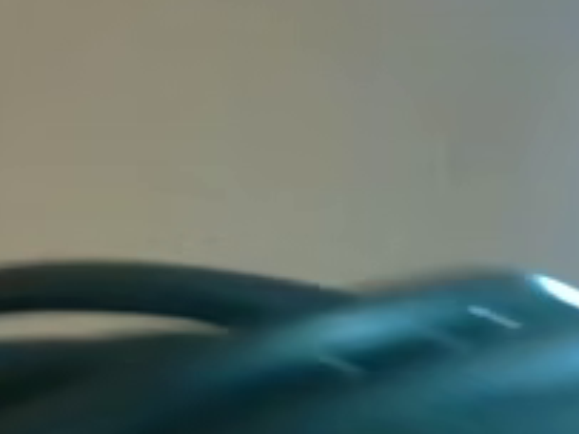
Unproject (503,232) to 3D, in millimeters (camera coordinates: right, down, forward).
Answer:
(164, 14, 814)

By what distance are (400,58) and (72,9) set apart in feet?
0.948

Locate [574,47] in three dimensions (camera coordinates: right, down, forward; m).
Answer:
(0.217, -0.134, 0.818)

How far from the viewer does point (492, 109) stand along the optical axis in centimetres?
81.9

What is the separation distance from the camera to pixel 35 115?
0.826 meters

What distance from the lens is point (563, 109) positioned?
817 millimetres

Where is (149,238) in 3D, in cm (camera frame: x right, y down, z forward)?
(-12.5, 1.9, 81.9)

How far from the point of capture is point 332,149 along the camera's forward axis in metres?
0.821

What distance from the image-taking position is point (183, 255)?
817mm

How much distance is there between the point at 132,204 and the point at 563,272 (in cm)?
35.3

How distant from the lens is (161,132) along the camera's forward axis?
2.703 feet

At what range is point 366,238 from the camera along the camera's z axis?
0.816m

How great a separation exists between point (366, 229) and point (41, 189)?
286mm

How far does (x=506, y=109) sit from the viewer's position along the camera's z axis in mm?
819

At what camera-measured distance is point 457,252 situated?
2.670 ft

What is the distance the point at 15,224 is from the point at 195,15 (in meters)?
0.246

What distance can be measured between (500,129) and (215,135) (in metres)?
0.230
